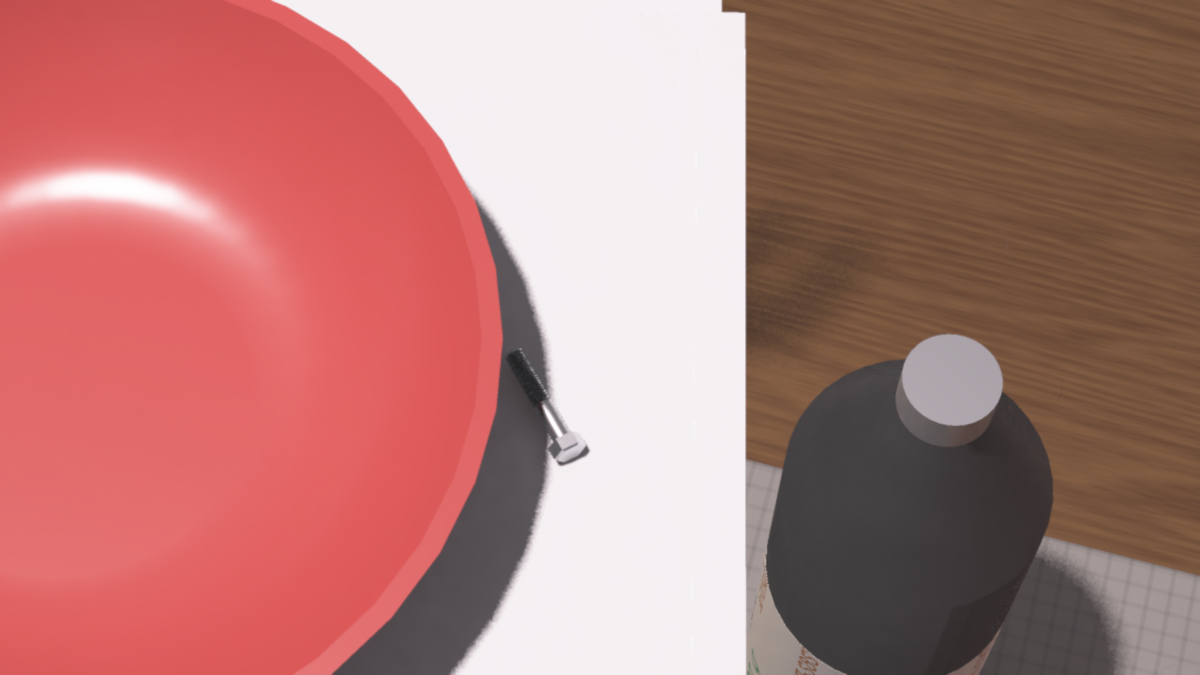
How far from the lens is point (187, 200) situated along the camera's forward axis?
396 millimetres

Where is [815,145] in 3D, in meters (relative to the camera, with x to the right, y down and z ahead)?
(0.185, -0.165, 2.196)

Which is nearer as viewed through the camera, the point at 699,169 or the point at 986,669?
the point at 699,169

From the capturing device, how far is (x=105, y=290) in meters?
0.390

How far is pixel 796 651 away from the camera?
89.4cm

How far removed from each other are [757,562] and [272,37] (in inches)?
27.71

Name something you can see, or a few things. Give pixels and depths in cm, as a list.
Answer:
- bolt (546,409): 38.3 cm

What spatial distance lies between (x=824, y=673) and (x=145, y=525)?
0.545 metres

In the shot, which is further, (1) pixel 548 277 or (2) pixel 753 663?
(2) pixel 753 663

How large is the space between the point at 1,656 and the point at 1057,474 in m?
1.764

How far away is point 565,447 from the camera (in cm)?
37.9

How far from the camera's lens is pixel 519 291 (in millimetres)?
396

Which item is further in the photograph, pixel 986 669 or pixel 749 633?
pixel 986 669

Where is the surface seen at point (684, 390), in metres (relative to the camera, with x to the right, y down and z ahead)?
(0.013, 0.008, 0.389)

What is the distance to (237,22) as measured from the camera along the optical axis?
38.8 centimetres

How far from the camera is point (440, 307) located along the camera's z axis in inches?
14.72

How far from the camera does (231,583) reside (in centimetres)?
36.8
